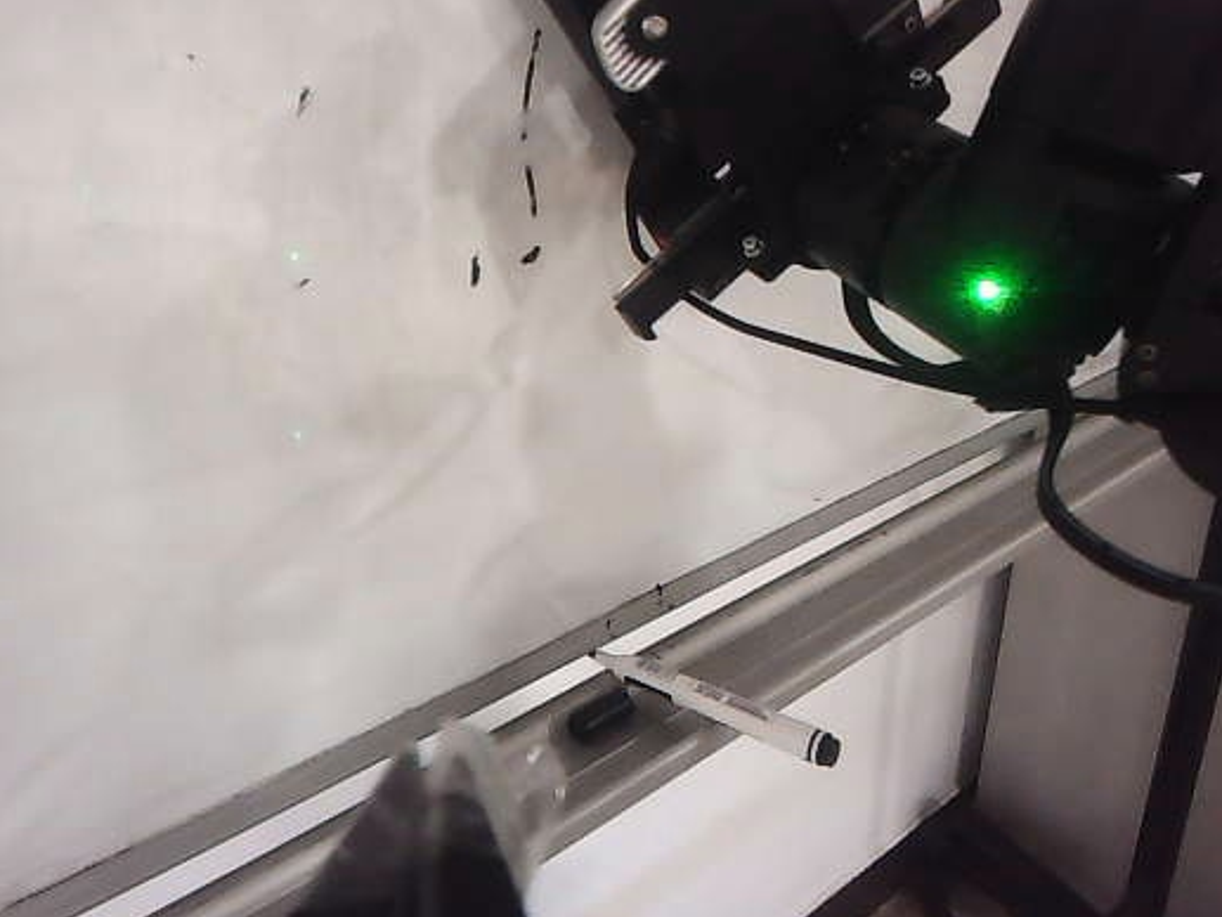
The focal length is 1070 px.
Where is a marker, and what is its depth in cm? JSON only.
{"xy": [778, 731], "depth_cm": 48.3}
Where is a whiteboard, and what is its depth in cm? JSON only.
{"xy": [169, 471], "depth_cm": 37.9}
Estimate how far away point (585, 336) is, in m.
0.482
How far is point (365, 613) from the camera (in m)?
0.454
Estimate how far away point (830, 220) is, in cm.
33.7
